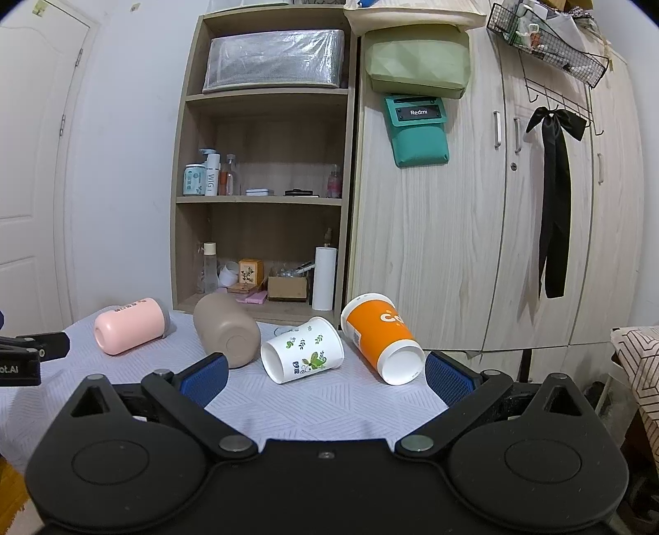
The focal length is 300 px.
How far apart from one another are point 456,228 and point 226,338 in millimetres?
587

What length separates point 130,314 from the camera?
363mm

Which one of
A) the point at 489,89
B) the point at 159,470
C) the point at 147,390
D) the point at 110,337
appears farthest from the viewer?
the point at 489,89

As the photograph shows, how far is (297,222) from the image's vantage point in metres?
1.03

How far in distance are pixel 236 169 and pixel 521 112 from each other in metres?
0.92

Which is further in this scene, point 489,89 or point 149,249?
point 149,249

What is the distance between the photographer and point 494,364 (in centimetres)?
76.7

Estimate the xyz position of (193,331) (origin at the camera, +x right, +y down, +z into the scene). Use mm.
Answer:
(-210, 75, 458)

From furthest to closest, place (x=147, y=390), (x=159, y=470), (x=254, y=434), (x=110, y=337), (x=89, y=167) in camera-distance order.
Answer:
(x=89, y=167)
(x=110, y=337)
(x=254, y=434)
(x=147, y=390)
(x=159, y=470)

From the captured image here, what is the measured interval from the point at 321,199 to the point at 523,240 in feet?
1.79

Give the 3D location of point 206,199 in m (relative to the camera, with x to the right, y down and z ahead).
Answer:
(-0.318, -0.232, 0.762)

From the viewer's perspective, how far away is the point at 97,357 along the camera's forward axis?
33.1cm

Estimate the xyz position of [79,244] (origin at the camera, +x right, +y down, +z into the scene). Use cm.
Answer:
(-120.9, -20.2, 114.7)

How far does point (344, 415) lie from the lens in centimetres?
29.9

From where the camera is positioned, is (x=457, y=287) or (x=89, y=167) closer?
(x=457, y=287)

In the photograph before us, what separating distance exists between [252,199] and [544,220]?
744 millimetres

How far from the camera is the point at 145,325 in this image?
0.38m

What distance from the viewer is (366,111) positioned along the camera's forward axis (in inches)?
24.97

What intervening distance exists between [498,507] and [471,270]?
0.76 meters

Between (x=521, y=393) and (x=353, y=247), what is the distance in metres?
0.65

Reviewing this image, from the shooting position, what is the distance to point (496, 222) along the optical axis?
677 millimetres

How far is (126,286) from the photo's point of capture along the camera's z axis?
1199 mm

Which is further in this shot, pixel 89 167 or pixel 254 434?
pixel 89 167
